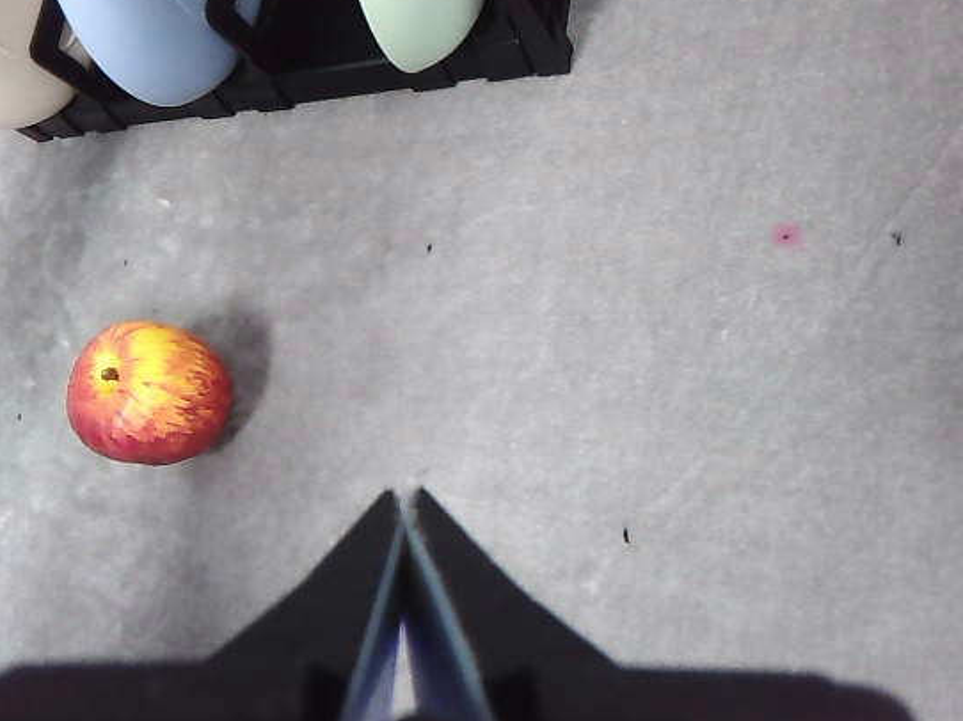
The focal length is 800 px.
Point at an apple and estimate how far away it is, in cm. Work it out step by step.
Location: (150, 393)
Opposite edges: (66, 393), (233, 393)
Size in pixels = 233 - 66 = 167 px
Actual size ≈ 8.1 cm
Depth = focal length * actual size / size in pixels = 800 * 8.1 / 167 = 38.8 cm
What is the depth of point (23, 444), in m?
0.507
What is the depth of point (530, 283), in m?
0.361
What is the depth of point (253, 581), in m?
0.397
